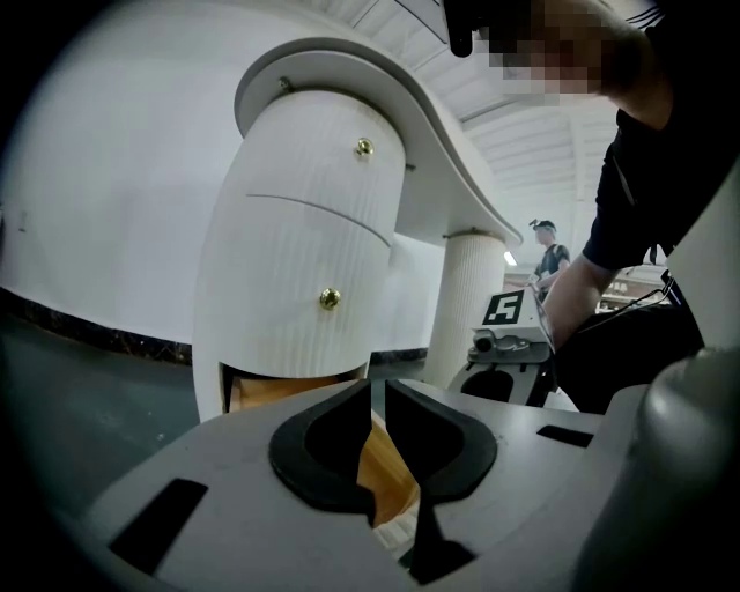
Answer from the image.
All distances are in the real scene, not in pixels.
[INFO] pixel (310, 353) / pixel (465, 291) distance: 63 cm
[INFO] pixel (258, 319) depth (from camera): 18 cm
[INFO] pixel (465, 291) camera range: 64 cm
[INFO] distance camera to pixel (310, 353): 20 cm
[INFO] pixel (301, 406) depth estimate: 7 cm
